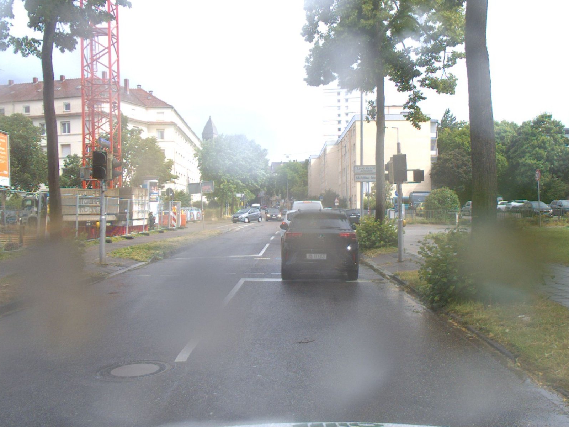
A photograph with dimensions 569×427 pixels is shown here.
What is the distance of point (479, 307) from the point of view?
27.1ft

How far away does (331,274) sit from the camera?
12.3 metres

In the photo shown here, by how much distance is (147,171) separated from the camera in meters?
52.5

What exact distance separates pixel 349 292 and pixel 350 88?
9.89 metres

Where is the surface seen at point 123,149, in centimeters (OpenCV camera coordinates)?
(-1348, -505, 4857)

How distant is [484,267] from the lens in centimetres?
875

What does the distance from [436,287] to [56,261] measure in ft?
28.0

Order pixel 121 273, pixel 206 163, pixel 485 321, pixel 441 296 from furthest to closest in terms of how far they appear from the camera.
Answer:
pixel 206 163 > pixel 121 273 > pixel 441 296 > pixel 485 321

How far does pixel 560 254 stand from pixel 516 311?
7.75 metres

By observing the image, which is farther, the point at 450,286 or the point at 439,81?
the point at 439,81

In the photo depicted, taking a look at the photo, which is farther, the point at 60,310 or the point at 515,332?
the point at 60,310

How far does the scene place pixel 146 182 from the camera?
161 feet

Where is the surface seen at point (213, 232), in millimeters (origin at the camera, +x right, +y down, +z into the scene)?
(-4512, 1141, 36746)

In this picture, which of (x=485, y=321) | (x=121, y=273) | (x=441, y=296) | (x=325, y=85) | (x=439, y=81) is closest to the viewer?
(x=485, y=321)

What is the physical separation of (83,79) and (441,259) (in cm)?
3556

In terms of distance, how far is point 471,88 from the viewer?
30.3 ft

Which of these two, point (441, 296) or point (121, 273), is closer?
point (441, 296)

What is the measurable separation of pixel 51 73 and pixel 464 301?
33.7ft

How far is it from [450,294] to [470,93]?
314cm

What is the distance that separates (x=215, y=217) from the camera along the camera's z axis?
244 feet

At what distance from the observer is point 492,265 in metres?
8.72

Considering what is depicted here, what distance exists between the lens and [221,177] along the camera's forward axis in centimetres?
7609

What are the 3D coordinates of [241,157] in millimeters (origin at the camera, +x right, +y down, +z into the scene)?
(-5538, -6918, 74470)
